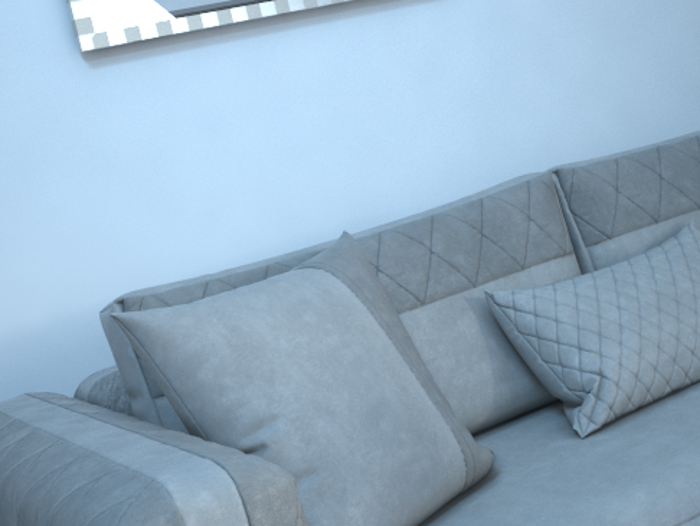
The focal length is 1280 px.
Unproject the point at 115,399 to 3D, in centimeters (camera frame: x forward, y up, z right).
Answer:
(231, -24, -41)

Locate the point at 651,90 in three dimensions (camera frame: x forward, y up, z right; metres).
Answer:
(3.44, 0.47, 0.83)

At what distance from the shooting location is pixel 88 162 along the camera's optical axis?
273 centimetres

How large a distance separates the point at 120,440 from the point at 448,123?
5.17 ft

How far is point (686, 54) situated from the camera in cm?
350

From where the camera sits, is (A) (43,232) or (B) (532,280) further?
(A) (43,232)

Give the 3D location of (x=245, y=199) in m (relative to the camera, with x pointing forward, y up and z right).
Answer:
(2.89, 0.14, -0.23)

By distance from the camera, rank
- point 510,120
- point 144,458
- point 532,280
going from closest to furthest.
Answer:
point 144,458 < point 532,280 < point 510,120

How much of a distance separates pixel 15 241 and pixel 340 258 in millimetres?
844

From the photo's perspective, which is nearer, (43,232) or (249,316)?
(249,316)

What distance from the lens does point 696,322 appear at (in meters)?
2.32

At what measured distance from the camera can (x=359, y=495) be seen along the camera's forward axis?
186 centimetres

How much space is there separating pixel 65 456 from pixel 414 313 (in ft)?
2.43

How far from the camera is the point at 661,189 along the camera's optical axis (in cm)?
263

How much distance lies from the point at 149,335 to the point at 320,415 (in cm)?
27

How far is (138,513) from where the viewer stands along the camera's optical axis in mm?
1476

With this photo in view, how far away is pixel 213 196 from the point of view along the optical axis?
9.39 feet

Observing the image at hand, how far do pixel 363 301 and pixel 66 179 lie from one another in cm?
92

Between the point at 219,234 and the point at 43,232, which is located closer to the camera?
the point at 43,232

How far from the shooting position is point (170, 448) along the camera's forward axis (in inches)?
65.4

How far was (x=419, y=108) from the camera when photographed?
311 cm

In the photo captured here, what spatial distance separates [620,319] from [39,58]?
1.31m

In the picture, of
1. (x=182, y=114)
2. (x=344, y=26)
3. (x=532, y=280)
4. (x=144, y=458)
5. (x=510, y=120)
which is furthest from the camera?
(x=510, y=120)
